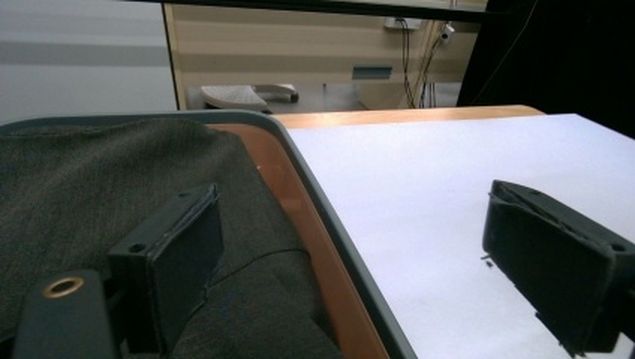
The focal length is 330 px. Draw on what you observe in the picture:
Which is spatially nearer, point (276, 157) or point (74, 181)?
point (74, 181)

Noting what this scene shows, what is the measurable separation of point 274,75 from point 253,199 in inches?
53.73

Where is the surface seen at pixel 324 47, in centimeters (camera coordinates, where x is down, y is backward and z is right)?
(-59.9, -146.3, 2.8)

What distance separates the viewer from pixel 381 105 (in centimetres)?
200.6

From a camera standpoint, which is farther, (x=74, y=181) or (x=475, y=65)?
(x=475, y=65)

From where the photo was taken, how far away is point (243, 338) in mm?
125

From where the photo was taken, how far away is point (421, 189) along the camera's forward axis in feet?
1.178

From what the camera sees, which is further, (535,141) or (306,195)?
(535,141)

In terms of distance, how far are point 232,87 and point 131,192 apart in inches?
75.75

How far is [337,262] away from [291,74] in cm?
143.8

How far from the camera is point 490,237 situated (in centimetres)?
8.8

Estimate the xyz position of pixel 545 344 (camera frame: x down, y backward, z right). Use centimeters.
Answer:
(11.2, -21.8, 15.4)

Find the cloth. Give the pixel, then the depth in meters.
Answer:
[113, 172], 0.170 meters

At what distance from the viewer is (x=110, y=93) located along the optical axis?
1.242m

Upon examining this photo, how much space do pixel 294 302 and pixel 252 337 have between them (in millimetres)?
22

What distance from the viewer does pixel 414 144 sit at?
17.73 inches

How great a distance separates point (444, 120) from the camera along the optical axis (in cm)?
58.4

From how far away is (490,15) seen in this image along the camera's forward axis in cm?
126.5
